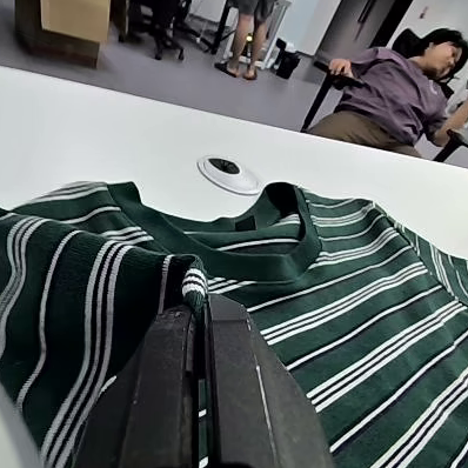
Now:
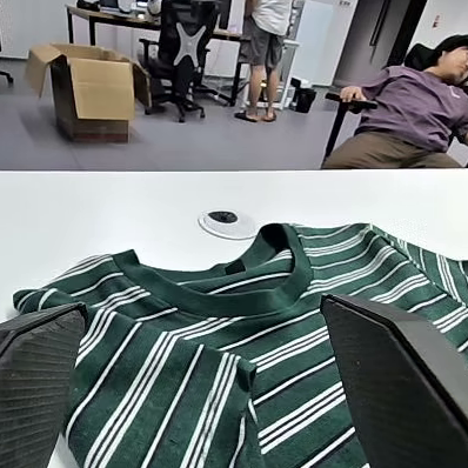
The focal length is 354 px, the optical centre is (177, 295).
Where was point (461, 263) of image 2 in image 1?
[450, 257]
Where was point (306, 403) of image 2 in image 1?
[319, 386]
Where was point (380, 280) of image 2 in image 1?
[382, 262]
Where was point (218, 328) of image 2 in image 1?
[225, 290]
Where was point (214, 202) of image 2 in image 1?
[212, 149]
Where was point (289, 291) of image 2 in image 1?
[299, 260]
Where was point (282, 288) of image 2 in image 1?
[292, 256]
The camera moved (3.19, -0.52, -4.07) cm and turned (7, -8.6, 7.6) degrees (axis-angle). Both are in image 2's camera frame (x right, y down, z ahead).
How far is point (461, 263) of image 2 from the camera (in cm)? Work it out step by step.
Same point in image 1: (450, 257)
Lens distortion: small
Corrected for the turn = (450, 257) rotated by (-7, 8.6, -7.6) degrees = (536, 254)
Disparity in x = 536 - 461 = 75 px
Pixels from centre = 536 - 177 = 359 px
Depth = (focal length * move right - pixels from centre * move ahead) / disparity = (354 * 3.19 - 359 * (-4.07)) / 75 = (1129.26 - (-1461.13)) / 75 = 2590.39 / 75 = 34.5 cm
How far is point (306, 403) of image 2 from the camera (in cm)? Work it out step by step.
Same point in image 1: (319, 386)
Lens distortion: small
Corrected for the turn = (319, 386) rotated by (-7, 8.6, -7.6) degrees = (408, 417)
Disparity in x = 408 - 306 = 102 px
Pixels from centre = 408 - 177 = 231 px
Depth = (focal length * move right - pixels from centre * move ahead) / disparity = (354 * 3.19 - 231 * (-4.07)) / 102 = (1129.26 - (-940.17)) / 102 = 2069.43 / 102 = 20.3 cm
